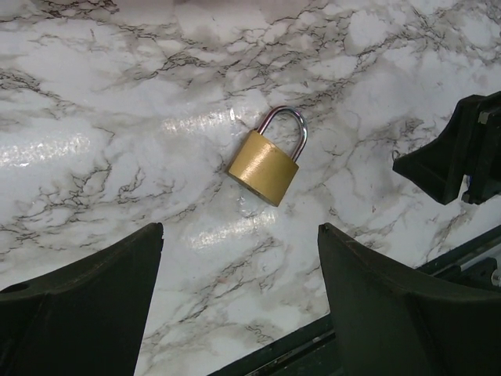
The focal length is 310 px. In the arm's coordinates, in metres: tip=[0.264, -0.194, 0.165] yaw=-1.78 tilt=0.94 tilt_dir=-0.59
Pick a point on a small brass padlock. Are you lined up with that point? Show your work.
Small brass padlock: at (261, 168)
Spot straight below the gripper: (171, 208)
Error right in the image ≈ 0.084 m
Error up in the image ≈ 0.038 m
Image right, in the arm's axes = (cos(yaw), sin(yaw)) = (cos(-1.78), sin(-1.78)) = (-0.208, -0.978)
Image up, in the arm's axes = (-sin(yaw), cos(yaw)) = (0.978, -0.208)
Move = error right * image right + error up * image up = 0.084 * (-0.208, -0.978) + 0.038 * (0.978, -0.208) = (0.020, -0.090) m
Goal = tip + move = (0.264, -0.194) + (0.020, -0.090) = (0.284, -0.284) m
Distance to move = sqrt(0.020^2 + (-0.090)^2) = 0.092 m
Lined up (within 0.02 m)? 0.092 >= 0.02, so no
